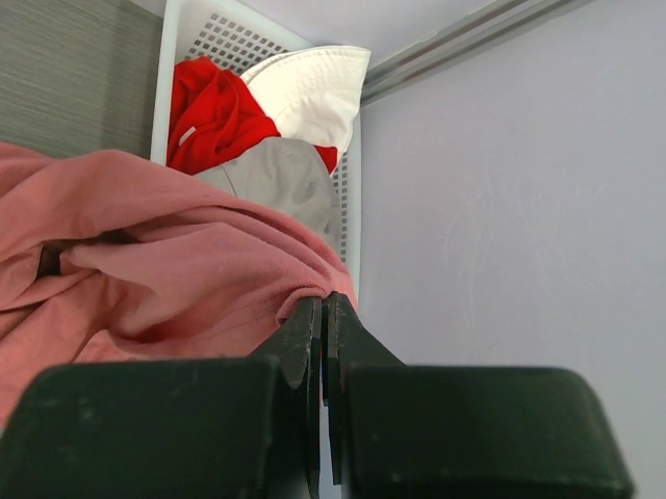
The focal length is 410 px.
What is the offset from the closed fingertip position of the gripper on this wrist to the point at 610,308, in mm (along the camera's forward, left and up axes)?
(178, -227, -30)

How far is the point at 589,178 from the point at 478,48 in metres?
0.202

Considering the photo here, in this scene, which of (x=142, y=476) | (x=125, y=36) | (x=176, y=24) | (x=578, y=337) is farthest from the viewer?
(x=125, y=36)

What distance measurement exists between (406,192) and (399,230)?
0.156 ft

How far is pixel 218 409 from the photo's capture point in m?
0.032

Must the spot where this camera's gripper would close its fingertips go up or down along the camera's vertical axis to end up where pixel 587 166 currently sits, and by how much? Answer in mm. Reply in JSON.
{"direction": "up", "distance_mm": 91}

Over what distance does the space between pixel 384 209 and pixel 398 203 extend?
0.022m

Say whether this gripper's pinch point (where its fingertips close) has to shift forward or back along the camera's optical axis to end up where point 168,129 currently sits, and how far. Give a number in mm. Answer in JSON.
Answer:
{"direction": "forward", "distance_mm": 225}

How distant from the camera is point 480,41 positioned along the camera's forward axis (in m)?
0.443

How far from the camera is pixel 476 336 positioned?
0.408 m

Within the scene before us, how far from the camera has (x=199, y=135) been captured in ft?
1.349

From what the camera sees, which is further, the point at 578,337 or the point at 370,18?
the point at 370,18

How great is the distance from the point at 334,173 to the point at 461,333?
26.6cm

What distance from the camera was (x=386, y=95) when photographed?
0.553m

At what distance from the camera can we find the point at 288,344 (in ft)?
0.293

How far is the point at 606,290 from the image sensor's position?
0.332 metres

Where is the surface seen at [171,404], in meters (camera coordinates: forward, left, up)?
(0.032, 0.013, -0.012)

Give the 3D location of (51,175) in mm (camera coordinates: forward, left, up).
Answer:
(272, 191, 50)

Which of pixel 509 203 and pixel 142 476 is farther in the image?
pixel 509 203

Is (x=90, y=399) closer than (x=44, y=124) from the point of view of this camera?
Yes

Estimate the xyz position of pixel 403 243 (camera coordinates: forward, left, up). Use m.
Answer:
(0.497, -0.084, 0.006)

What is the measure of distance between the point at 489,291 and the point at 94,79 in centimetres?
46.9

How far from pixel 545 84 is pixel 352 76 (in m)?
0.223

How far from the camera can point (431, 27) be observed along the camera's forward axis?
466 mm

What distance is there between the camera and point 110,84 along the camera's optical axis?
44.1 cm

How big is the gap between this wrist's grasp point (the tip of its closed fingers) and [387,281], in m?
0.363

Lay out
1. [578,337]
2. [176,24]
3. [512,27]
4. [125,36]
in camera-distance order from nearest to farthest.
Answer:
[578,337] → [176,24] → [512,27] → [125,36]
